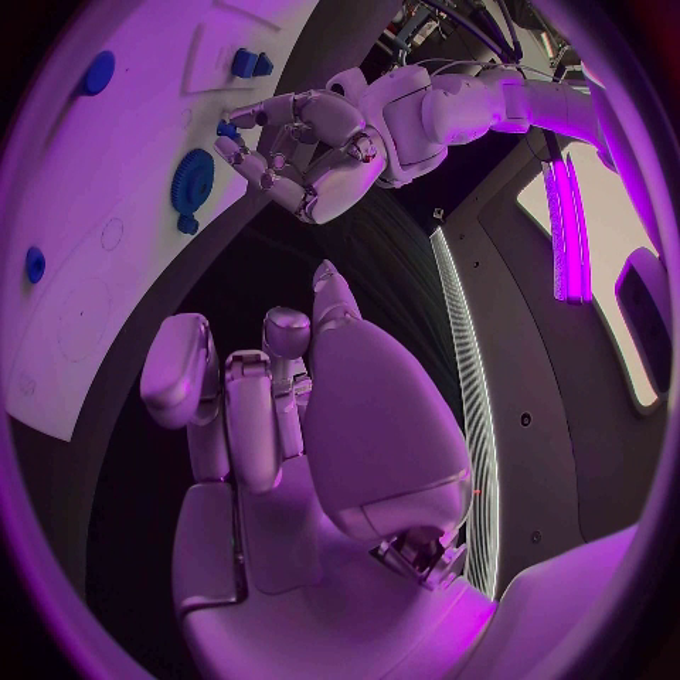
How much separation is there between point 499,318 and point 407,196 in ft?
6.24

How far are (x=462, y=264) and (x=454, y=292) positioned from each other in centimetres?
37.2

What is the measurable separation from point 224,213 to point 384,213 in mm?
1936

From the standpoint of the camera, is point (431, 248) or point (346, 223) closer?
point (346, 223)

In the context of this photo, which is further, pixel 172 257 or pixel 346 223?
pixel 346 223

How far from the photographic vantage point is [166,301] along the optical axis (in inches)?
8.71

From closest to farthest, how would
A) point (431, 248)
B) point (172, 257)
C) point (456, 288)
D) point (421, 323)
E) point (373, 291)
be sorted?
1. point (172, 257)
2. point (373, 291)
3. point (421, 323)
4. point (456, 288)
5. point (431, 248)

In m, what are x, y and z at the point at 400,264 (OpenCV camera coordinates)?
(0.572, -0.529, 1.565)

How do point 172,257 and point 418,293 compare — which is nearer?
point 172,257

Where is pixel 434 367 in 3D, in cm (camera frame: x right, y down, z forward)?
(77.2, 17.7, 135.9)

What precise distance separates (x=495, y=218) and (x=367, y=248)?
198.2 cm

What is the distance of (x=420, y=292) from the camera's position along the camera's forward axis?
164.2 cm

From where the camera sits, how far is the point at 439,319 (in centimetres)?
178.6

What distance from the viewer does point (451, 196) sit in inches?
93.43

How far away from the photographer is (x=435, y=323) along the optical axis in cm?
165.9

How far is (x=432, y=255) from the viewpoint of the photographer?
8.452 feet

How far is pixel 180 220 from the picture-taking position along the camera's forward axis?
16.2 centimetres

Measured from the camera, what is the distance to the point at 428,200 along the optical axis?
2.45 m

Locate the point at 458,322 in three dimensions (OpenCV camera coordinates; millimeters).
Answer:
(1424, -158, 1927)

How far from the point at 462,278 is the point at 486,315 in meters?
0.57

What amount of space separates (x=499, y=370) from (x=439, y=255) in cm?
165.6

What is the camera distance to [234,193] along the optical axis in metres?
0.26

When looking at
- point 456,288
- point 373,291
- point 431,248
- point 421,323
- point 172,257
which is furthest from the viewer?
point 431,248
